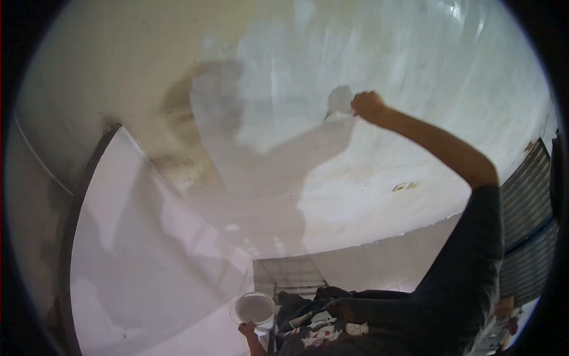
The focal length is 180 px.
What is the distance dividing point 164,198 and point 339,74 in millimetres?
759

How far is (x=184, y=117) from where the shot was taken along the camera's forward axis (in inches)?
18.41

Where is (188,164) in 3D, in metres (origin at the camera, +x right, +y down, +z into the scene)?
(-0.374, -0.063, 0.636)

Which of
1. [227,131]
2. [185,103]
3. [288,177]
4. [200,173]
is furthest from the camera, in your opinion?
[288,177]

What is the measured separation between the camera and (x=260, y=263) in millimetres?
2073

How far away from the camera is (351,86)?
442mm

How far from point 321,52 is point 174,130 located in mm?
495

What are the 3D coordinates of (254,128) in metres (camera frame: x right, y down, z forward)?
(-0.096, -0.162, 0.545)

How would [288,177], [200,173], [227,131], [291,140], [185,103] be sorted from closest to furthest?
1. [185,103]
2. [227,131]
3. [291,140]
4. [200,173]
5. [288,177]

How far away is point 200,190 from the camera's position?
760mm

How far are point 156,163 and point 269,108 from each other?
0.50 meters

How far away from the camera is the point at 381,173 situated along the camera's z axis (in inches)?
32.50

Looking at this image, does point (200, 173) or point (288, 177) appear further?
point (288, 177)

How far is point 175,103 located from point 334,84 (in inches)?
17.80

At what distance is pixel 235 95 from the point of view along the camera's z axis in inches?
17.41

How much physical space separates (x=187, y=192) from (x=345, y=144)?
0.70m

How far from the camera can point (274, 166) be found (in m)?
0.71

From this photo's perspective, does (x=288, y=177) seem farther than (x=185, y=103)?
Yes

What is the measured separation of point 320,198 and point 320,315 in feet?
2.18

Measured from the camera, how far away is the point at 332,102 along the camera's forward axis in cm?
48.5

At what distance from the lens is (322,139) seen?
1.986ft

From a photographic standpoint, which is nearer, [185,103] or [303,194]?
[185,103]

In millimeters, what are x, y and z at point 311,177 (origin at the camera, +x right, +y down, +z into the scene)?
(118, -16, 797)
